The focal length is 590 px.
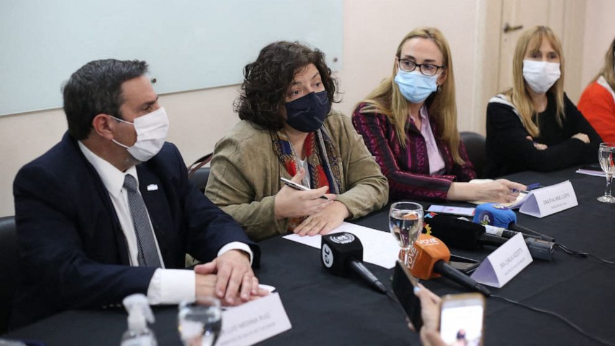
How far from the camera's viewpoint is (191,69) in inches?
135

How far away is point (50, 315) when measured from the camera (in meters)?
1.43

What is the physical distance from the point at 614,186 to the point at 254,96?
1.58 metres

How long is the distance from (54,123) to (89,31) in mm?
504

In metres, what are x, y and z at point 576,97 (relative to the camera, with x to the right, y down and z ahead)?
(2.68, -0.76, 5.84)

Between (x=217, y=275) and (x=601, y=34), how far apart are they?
213 inches

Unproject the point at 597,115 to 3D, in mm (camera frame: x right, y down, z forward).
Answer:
(1766, -349, 3562)

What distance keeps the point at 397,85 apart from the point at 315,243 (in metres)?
1.16

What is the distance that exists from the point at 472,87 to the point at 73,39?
343cm

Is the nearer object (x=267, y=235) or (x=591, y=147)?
(x=267, y=235)

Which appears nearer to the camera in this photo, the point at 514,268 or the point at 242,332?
the point at 242,332

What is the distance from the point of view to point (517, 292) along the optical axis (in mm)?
1453

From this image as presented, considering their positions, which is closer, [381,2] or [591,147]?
[591,147]

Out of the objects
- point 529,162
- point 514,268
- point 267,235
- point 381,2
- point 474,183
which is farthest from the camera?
point 381,2

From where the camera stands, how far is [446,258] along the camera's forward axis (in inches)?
60.2

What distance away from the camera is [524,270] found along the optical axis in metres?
1.60

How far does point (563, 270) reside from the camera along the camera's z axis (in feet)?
5.26

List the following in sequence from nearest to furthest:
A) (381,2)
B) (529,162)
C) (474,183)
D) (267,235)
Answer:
1. (267,235)
2. (474,183)
3. (529,162)
4. (381,2)

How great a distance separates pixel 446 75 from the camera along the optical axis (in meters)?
2.77

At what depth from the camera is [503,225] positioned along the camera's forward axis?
1.90 m

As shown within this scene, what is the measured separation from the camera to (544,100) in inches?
129

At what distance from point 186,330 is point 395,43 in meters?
3.97

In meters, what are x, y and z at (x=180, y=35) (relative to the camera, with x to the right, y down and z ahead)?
(-0.72, -0.78, 3.34)
